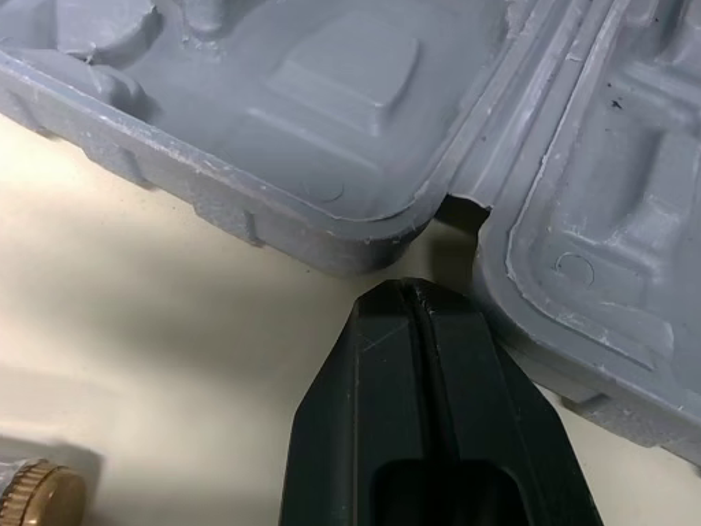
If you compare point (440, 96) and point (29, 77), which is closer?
point (29, 77)

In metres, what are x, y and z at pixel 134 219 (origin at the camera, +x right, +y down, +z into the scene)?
(-0.042, -0.008, 0.105)

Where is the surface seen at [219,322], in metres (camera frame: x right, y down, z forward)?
(-0.024, 0.011, 0.098)

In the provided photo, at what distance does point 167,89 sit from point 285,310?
0.178ft

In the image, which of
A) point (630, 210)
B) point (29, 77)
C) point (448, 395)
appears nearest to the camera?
point (448, 395)

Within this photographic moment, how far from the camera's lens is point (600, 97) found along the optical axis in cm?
12.5

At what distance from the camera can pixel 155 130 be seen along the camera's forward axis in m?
0.090

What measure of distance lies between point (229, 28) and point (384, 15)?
0.126 feet

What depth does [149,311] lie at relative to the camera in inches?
3.85

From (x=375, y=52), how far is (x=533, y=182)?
0.052 metres

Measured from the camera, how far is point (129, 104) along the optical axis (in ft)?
0.342

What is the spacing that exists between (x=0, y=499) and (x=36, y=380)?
0.019 meters

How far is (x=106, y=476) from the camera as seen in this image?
0.085m

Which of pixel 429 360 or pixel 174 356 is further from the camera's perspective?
pixel 174 356

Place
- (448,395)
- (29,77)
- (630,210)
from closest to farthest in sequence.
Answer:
(448,395) < (29,77) < (630,210)

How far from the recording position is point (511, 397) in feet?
0.222

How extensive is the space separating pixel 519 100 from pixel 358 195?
0.122ft

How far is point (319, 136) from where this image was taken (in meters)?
0.113

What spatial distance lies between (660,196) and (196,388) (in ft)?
0.332

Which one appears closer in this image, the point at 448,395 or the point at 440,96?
the point at 448,395

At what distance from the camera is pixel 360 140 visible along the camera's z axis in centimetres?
11.3

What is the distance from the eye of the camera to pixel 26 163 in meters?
0.108

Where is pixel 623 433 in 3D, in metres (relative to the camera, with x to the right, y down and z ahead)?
(0.048, 0.030, 0.093)
